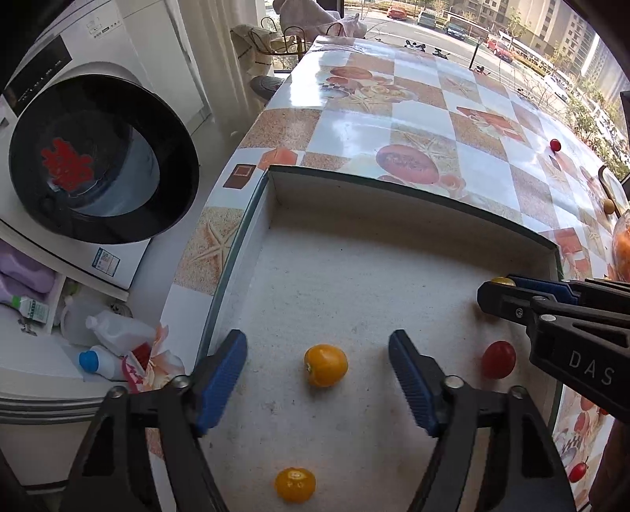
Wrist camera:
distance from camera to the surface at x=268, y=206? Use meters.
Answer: Looks like 0.142 m.
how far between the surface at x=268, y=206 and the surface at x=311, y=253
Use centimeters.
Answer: I get 3.8 cm.
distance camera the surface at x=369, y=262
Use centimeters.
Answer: Roughly 14.2 cm from the viewpoint.
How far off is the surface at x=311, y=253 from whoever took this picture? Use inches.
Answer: Around 5.7 in.
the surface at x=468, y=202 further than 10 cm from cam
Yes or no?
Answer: yes
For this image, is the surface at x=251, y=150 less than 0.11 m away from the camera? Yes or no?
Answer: no
